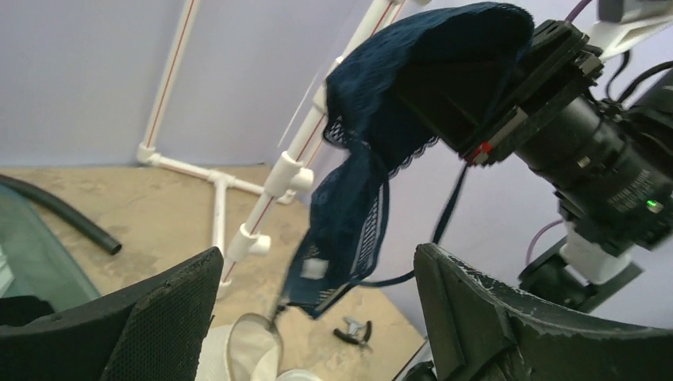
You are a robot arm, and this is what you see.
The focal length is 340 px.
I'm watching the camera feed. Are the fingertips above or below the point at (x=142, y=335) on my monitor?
Above
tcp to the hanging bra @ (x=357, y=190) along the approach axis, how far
~7.8 cm
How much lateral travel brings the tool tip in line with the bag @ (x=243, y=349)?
Left by 14.0 cm
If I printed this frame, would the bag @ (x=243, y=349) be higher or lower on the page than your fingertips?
Lower
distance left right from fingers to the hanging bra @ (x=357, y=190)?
Right by 1.9 cm
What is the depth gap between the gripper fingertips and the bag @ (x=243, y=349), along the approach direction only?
~9.0 cm
